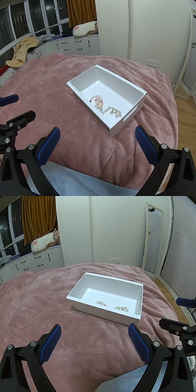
Does the pink blanket seen at [25, 309] or the spot at pixel [123, 260] sit farther from the camera?

the spot at pixel [123, 260]

The white open box seen at [140, 286] is how far from the camera? Round it.

~38 cm

From the camera's viewpoint, is the spot at pixel [28, 249] closer in than the spot at pixel [108, 274]?

no

How far are the white open box seen at [140, 286] and the pink blanket seen at [25, 309] from each other? Round it.

~60 cm

Say the depth of the spot at pixel [134, 355]. Round it.

~26 cm

Give an estimate of the distance between the spot at pixel [17, 293] and the spot at pixel [123, 260]. Round it.

~143 cm

